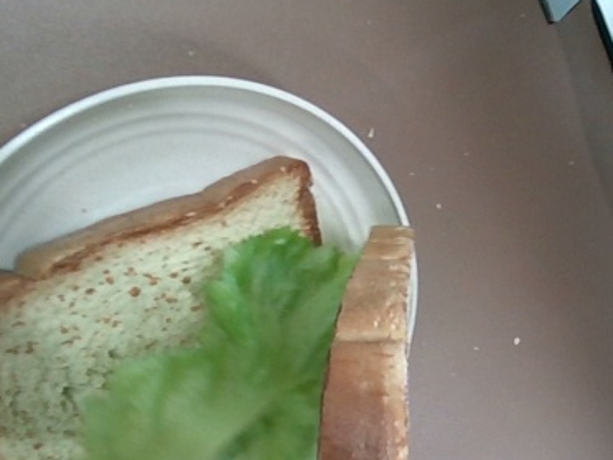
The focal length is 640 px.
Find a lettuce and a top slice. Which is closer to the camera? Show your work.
Lettuce: pixel (208, 386), depth ≈ 22.4 cm
Top slice: pixel (366, 386), depth ≈ 13.5 cm
Compare the depths: 13.5 < 22.4
Closer: top slice
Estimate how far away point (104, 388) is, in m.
0.223
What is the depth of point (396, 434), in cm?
13.4
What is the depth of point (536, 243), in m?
0.388
